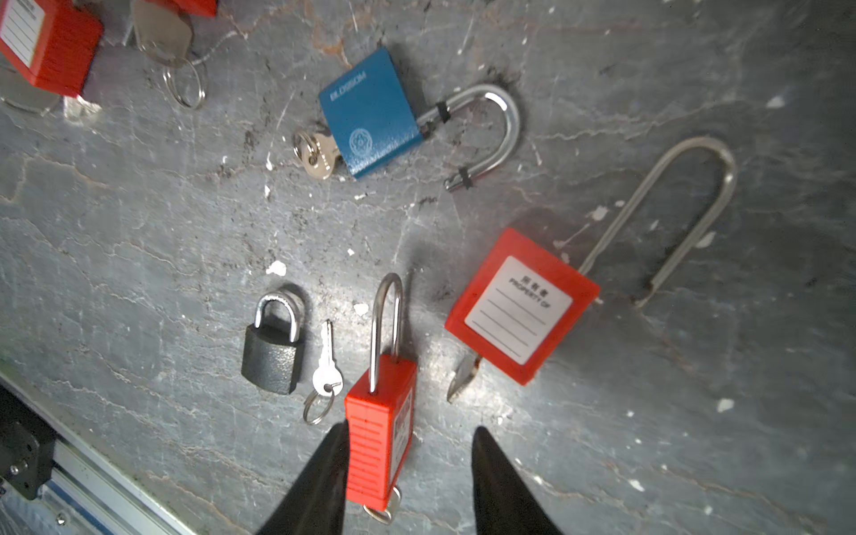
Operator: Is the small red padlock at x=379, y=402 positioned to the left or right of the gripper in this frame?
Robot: left
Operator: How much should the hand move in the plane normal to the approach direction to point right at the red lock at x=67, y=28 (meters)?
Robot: left: 0.178, up: 0.122
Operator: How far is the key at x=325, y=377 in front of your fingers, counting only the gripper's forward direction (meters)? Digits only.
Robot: 0.061
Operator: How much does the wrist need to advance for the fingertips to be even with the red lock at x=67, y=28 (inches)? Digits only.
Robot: 5.3
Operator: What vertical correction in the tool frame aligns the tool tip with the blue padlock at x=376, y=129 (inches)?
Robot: up: 3.1
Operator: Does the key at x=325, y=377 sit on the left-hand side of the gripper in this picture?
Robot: yes
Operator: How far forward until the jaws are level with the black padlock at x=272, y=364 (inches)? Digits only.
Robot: 2.4
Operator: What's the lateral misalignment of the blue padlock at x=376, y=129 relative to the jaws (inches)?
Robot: left: 0.5
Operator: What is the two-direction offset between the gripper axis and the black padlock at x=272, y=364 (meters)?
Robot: left: 0.071, down: 0.027
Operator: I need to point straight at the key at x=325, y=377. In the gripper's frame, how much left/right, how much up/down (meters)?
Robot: left: 0.044, down: 0.038
